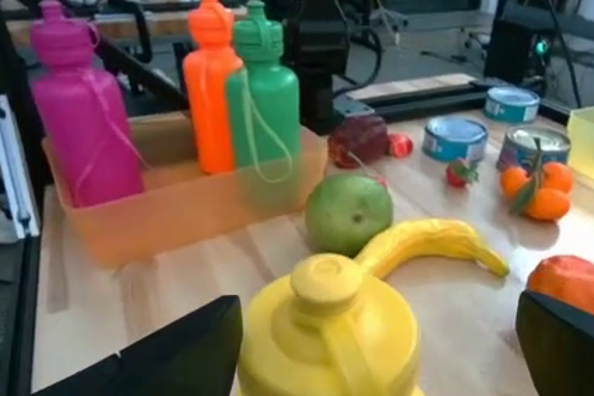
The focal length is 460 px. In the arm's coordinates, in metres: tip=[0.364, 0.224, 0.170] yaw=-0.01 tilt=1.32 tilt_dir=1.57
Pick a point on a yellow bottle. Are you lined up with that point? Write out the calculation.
Yellow bottle: pixel (329, 385)
Where the gripper would land if lowered straight down: (392, 332)
Error right in the picture ≈ -0.015 m
Error up in the picture ≈ -0.012 m
Picture right, in the arm's axes = (cos(yaw), sin(yaw)) = (cos(-0.01), sin(-0.01)) = (1.000, -0.010)
Picture up, in the arm's axes = (-sin(yaw), cos(yaw)) = (0.010, 1.000)
Move = error right × picture right + error up × picture up = -0.015 × (1.000, -0.010) + (-0.012) × (0.010, 1.000) = (-0.015, -0.012) m
New position = tip + move = (0.364, 0.224) + (-0.015, -0.012) = (0.349, 0.212) m
Length of the move = √((-0.015)² + (-0.012)²) = 0.019 m
Lined up (within 0.02 m)? 0.019 < 0.02, so yes
